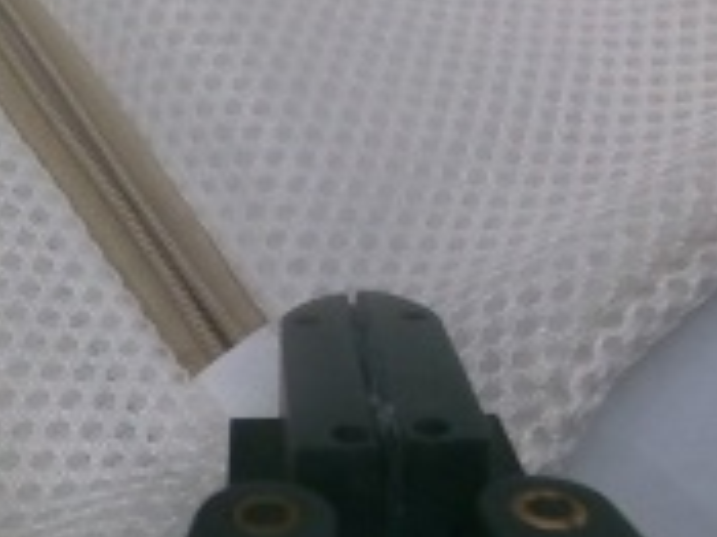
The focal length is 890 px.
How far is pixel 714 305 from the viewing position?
125mm

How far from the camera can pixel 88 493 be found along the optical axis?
0.309 ft

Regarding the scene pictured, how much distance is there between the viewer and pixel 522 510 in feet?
0.232

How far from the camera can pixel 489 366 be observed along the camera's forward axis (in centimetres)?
10.7

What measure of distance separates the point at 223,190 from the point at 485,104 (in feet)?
0.154

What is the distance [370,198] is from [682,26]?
74 millimetres

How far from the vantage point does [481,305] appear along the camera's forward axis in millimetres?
114

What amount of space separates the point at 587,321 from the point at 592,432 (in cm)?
1.5

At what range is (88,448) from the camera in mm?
97

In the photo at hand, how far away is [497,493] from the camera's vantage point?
2.84 inches

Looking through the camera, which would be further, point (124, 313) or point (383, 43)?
point (383, 43)

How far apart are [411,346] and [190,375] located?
0.030m

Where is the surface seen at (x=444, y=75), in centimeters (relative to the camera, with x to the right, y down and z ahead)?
(1.4, -3.3, 15.8)

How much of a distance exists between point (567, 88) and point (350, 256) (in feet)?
0.183

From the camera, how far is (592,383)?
108 millimetres

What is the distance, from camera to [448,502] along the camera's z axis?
0.258ft

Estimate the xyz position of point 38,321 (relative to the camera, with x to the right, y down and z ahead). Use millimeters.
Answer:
(-40, 7, 108)

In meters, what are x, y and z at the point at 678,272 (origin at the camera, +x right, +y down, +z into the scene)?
(0.040, 0.001, 0.118)

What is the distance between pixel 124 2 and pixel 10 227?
6.4 centimetres

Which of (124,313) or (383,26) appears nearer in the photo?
(124,313)
